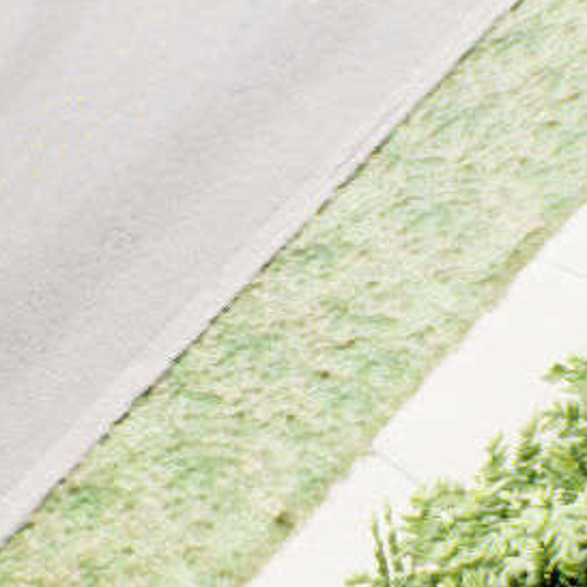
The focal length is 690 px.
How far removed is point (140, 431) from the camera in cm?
537

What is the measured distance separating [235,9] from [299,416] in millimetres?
6428

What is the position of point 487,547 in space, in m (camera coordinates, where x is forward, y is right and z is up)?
(2.97, 0.85, -1.13)

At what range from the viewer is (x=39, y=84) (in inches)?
417

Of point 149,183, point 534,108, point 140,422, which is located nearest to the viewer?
point 140,422

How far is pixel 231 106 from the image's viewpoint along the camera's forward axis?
798 centimetres

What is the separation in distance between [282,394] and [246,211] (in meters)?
2.31

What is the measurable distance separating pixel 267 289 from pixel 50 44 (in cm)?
778

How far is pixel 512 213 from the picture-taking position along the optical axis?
5.21m

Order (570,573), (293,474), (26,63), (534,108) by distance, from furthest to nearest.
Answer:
(26,63), (534,108), (293,474), (570,573)

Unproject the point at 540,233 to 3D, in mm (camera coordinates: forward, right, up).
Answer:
(4995, 1733, 395)

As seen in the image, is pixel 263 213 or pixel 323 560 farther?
pixel 263 213

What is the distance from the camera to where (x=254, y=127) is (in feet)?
24.7

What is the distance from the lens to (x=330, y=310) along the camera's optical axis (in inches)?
210

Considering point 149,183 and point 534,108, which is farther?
point 149,183

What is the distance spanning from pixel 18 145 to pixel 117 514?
6510 mm

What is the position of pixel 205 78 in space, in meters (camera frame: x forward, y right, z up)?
(8.60, -1.08, 2.54)

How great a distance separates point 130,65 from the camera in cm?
968

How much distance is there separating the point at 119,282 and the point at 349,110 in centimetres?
284

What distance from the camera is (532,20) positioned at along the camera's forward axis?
6.50 m

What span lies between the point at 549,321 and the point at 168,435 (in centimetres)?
287

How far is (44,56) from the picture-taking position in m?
11.2

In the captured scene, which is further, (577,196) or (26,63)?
(26,63)
